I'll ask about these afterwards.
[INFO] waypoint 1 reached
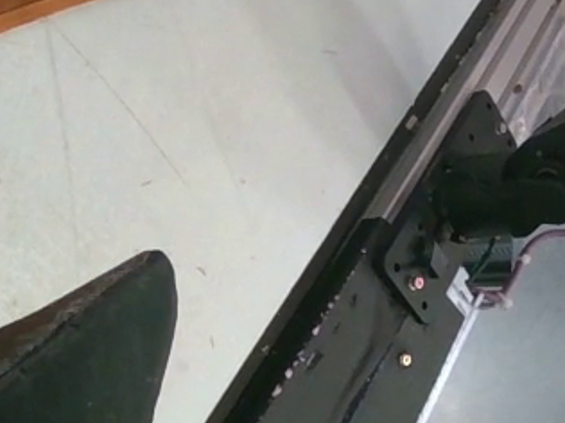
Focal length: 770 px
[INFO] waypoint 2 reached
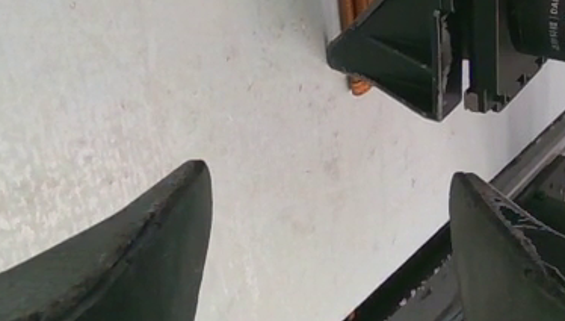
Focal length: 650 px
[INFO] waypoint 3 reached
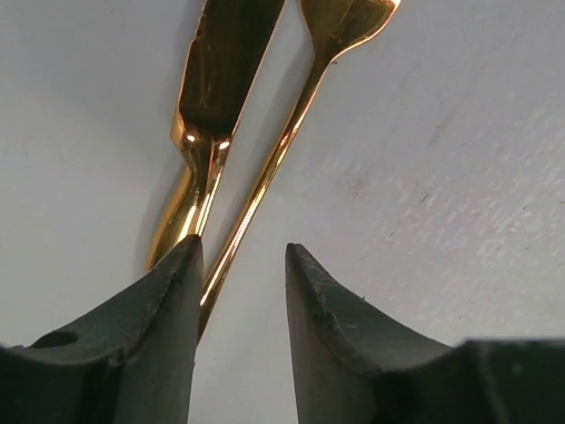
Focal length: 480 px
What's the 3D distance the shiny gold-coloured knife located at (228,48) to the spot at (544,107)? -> About 9.1 cm
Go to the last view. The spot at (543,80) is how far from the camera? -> About 13.5 cm
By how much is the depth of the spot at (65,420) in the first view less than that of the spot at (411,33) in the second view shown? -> 17.4 cm
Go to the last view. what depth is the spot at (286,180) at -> About 15.8 cm
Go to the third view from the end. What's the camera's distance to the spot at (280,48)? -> About 49.1 cm
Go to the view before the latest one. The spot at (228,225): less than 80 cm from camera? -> Yes
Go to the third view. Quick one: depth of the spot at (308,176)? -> About 15.7 cm
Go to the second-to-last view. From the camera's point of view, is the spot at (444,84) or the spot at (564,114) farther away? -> The spot at (564,114)
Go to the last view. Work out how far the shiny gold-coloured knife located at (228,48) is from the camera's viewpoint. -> About 12.5 cm
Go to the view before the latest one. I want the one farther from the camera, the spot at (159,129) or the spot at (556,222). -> The spot at (556,222)
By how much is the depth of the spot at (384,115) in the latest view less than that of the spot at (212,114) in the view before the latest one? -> 14.1 cm
